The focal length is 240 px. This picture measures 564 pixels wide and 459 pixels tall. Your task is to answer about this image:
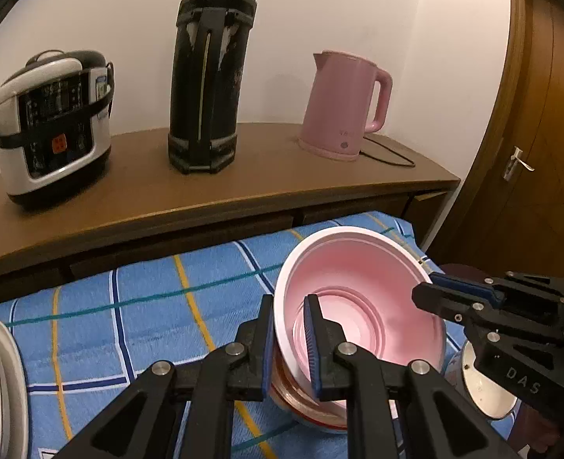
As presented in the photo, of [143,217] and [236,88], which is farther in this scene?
[236,88]

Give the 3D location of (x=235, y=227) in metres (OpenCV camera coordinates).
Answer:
(-0.062, -0.003, 0.321)

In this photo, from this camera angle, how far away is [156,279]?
9.00 inches

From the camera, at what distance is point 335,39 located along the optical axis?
0.575 metres

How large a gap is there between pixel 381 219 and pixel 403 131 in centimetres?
68.7

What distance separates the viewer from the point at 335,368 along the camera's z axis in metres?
0.070

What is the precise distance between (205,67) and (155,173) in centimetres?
17.3

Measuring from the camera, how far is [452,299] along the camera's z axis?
4.49 inches

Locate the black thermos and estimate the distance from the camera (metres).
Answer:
(210,75), 0.245 metres

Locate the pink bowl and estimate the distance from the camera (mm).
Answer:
(363, 311), 171 mm

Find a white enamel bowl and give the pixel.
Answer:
[485,389]

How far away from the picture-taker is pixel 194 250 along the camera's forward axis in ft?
0.974

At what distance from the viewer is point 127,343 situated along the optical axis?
0.164 meters

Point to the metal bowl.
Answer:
[312, 409]

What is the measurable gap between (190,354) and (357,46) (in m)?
0.917

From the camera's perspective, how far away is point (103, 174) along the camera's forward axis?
303mm

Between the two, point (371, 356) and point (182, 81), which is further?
point (182, 81)

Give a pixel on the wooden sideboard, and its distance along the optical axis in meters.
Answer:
(246, 181), 0.337 meters

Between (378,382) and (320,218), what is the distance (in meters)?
0.351

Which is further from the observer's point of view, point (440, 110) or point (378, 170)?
point (440, 110)

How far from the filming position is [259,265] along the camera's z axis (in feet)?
0.900

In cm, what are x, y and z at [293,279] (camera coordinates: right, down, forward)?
(0.7, 2.9, 14.0)

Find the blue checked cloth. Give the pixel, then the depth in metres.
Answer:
(128,323), 0.180 metres
